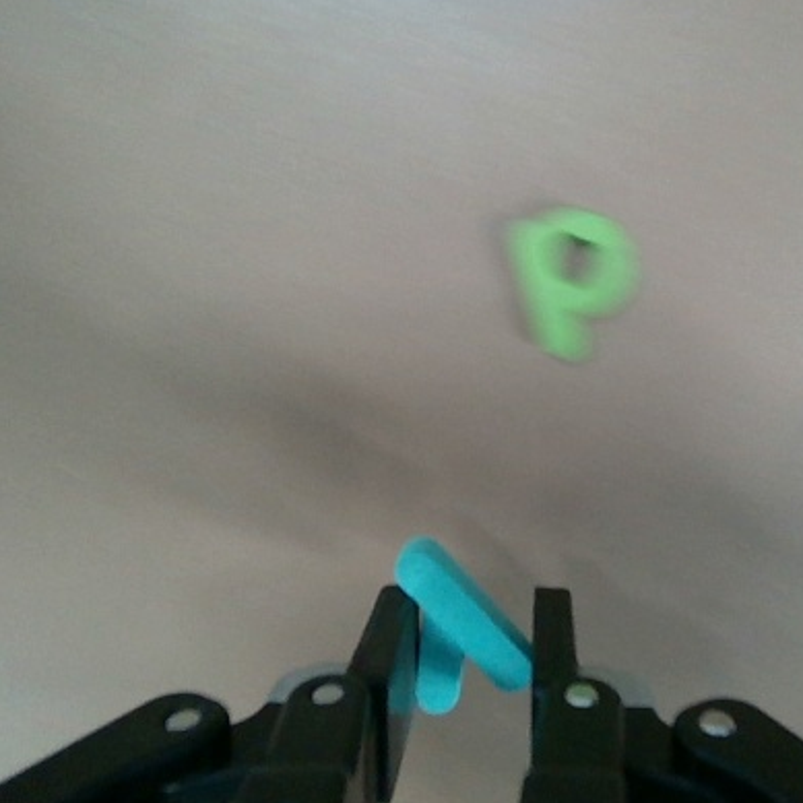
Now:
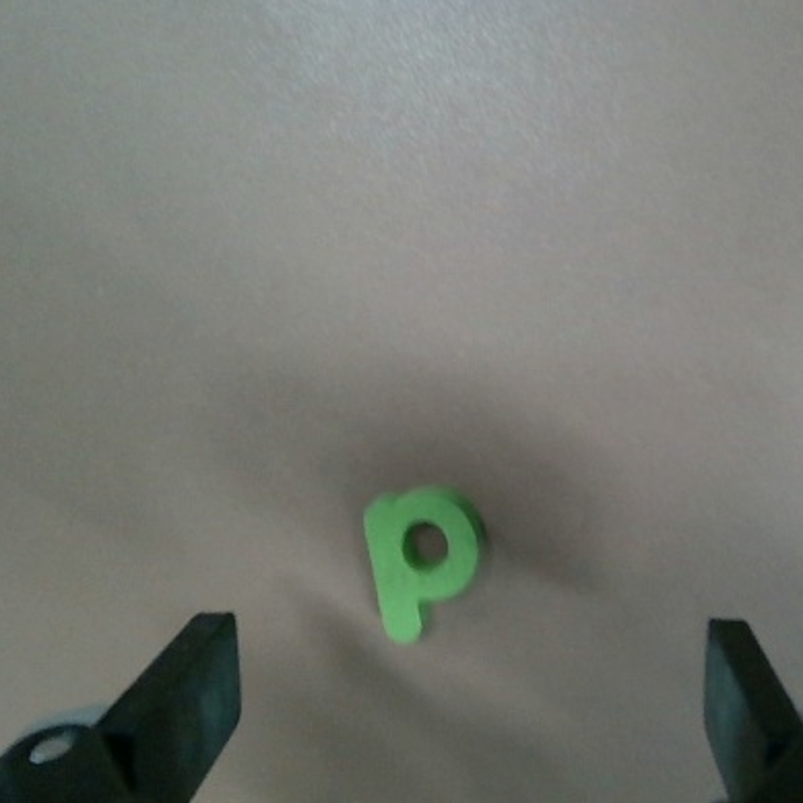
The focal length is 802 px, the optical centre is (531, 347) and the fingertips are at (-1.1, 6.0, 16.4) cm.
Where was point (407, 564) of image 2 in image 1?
[562, 280]
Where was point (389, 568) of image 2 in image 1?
[545, 285]
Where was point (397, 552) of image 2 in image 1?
[551, 268]
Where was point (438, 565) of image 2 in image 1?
[593, 283]
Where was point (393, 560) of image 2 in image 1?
[548, 276]
